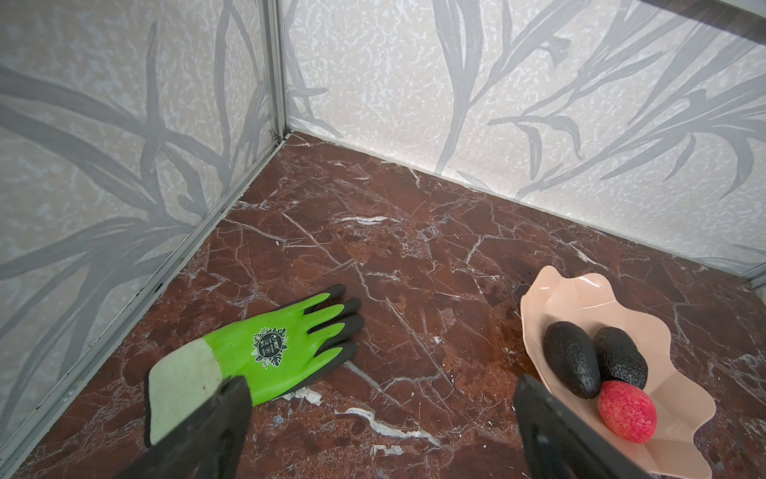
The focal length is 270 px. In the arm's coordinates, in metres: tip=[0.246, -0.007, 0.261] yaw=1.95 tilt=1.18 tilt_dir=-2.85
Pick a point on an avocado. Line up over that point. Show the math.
Avocado: pixel (567, 345)
Going straight down, the gripper lands at: (327, 454)
Error right in the image ≈ 0.306 m
Error up in the image ≈ 0.109 m
Image right, in the arm's axes = (cos(yaw), sin(yaw)) = (cos(1.95), sin(1.95)) = (-0.370, 0.929)
Image up, in the arm's axes = (-sin(yaw), cos(yaw)) = (-0.929, -0.370)
Move = error right × image right + error up × image up = 0.306 × (-0.370, 0.929) + 0.109 × (-0.929, -0.370) = (-0.214, 0.244) m
Goal = tip + move = (0.246, -0.007) + (-0.214, 0.244) = (0.032, 0.237) m
Distance to move = √((-0.214)² + 0.244²) = 0.325 m
Already lined up (within 0.02 m)? 0.325 ≥ 0.02, so no
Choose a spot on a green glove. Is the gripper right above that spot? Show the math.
Green glove: pixel (280, 348)
Going straight down, the gripper lands at: (327, 454)
Error right in the image ≈ -0.069 m
Error up in the image ≈ 0.094 m
Image right, in the arm's axes = (cos(yaw), sin(yaw)) = (cos(1.95), sin(1.95)) = (-0.370, 0.929)
Image up, in the arm's axes = (-sin(yaw), cos(yaw)) = (-0.929, -0.370)
Move = error right × image right + error up × image up = -0.069 × (-0.370, 0.929) + 0.094 × (-0.929, -0.370) = (-0.062, -0.099) m
Goal = tip + move = (0.246, -0.007) + (-0.062, -0.099) = (0.184, -0.106) m
Distance to move = √((-0.062)² + (-0.099)²) = 0.117 m
Lined up (within 0.02 m)? 0.117 ≥ 0.02, so no
